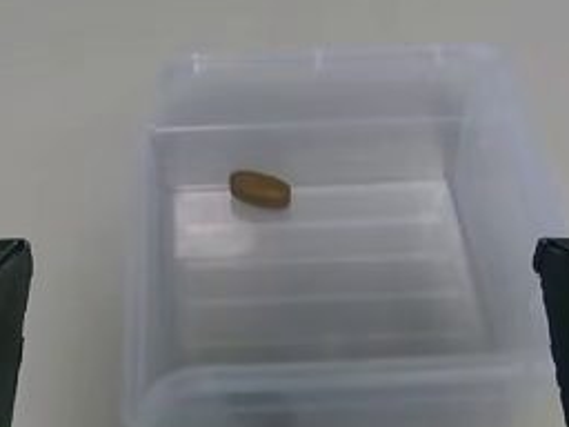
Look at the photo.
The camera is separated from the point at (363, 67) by 0.277 meters.
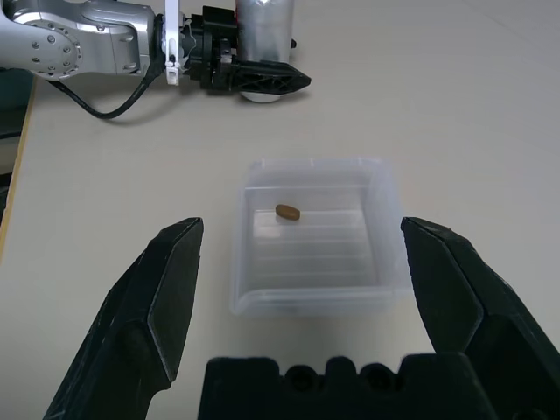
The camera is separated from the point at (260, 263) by 0.239 meters.
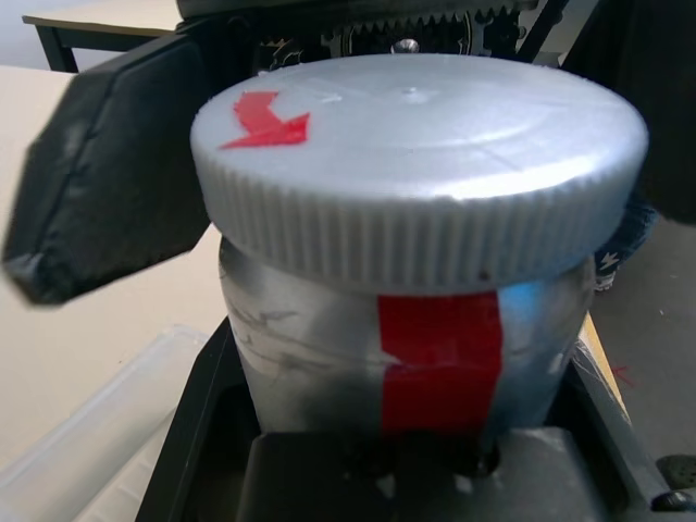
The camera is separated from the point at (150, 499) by 0.067 meters.
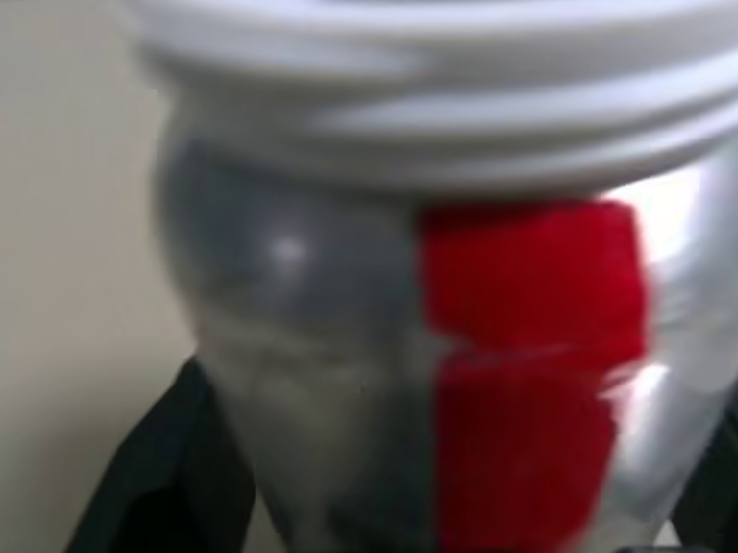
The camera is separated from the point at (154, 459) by 0.084 meters.
